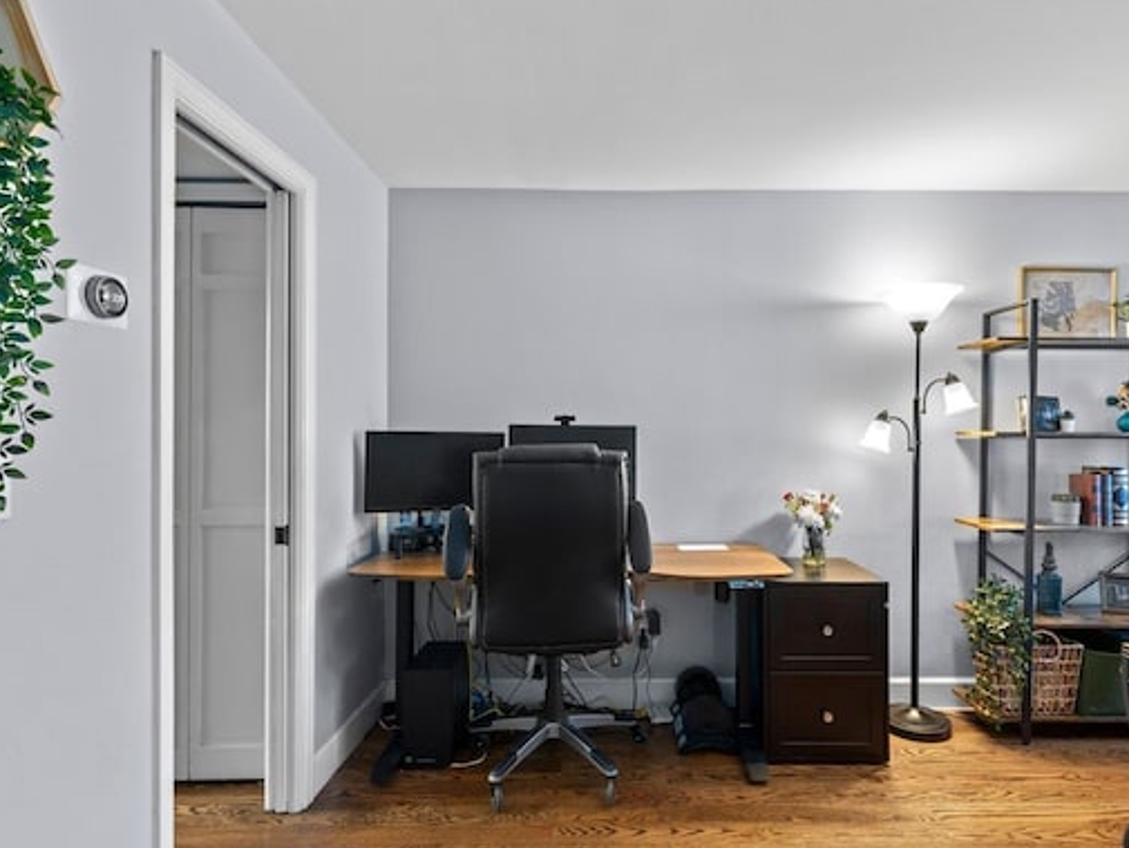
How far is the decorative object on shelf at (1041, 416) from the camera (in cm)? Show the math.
Edges: (1016, 414), (1061, 414)
Real size ≈ 20.2 cm
Size in the image = 1061 − 1016 = 45 px
Focal length ≈ 700 px
Distance from the camera = focal length × real size ÷ size in the image = 700 × 20.2 ÷ 45 = 314.2 cm
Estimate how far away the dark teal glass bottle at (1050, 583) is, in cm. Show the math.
Edges: (1048, 541), (1048, 615)
Real size ≈ 33.3 cm
Size in the image = 615 − 541 = 74 px
Distance from the camera = focal length × real size ÷ size in the image = 700 × 33.3 ÷ 74 = 315.0 cm
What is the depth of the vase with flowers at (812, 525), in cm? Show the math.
Edges: (793, 492), (819, 570)
Real size ≈ 36.4 cm
Size in the image = √((819 − 793)² + (570 − 492)²) = 82 px
Distance from the camera = focal length × real size ÷ size in the image = 700 × 36.4 ÷ 82 = 310.7 cm
